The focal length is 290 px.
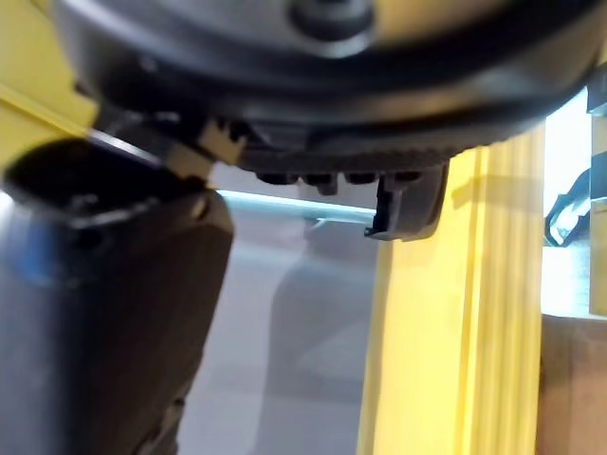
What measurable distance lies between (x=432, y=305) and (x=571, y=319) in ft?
0.83

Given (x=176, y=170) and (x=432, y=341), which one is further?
(x=432, y=341)

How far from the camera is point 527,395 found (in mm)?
154

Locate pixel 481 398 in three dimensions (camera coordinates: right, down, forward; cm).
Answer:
(9.5, 9.1, 15.8)

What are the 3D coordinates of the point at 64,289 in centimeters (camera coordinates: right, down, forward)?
(-3.0, 0.7, 3.6)

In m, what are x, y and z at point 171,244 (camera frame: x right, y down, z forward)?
(-0.022, 0.002, 0.046)

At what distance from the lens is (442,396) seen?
0.20 metres

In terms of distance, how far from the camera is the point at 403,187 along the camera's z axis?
0.09 meters

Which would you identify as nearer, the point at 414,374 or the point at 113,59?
the point at 113,59

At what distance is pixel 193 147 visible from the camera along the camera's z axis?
5.1cm

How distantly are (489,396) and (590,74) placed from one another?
0.550 ft

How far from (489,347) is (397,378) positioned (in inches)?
6.85

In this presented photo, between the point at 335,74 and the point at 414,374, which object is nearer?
the point at 335,74

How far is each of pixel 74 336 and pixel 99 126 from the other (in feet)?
0.11

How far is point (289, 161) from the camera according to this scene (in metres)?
0.06

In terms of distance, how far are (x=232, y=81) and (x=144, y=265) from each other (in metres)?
0.03

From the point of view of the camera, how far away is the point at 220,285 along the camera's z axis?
7.0 cm

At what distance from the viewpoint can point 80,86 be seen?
0.05m

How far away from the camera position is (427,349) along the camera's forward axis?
238mm

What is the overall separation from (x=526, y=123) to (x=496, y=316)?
0.478 feet

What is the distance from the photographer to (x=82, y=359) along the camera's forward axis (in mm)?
40
